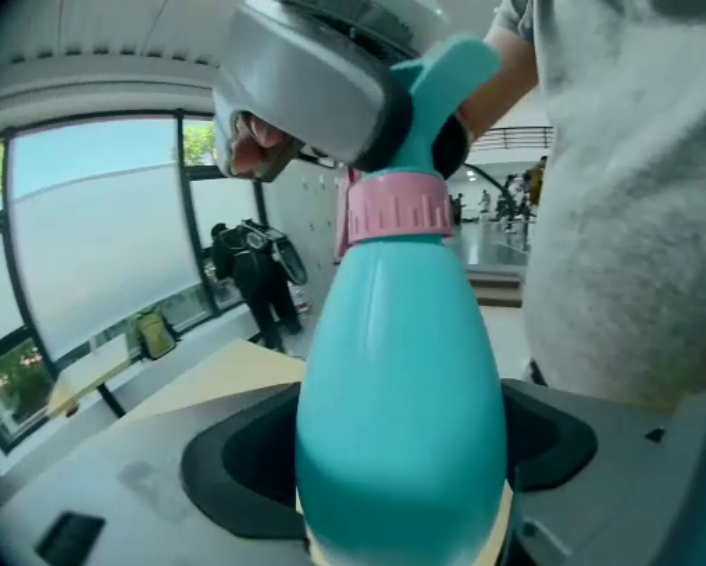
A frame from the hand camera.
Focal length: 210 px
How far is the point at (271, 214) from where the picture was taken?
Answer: Close to 2.59 m.
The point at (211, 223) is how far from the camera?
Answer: Roughly 2.14 m from the viewpoint.
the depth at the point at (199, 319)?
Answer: Its depth is about 2.09 m.
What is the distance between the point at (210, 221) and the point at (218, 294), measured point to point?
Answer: roughly 0.79 m
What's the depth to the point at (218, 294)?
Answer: Close to 2.26 m.
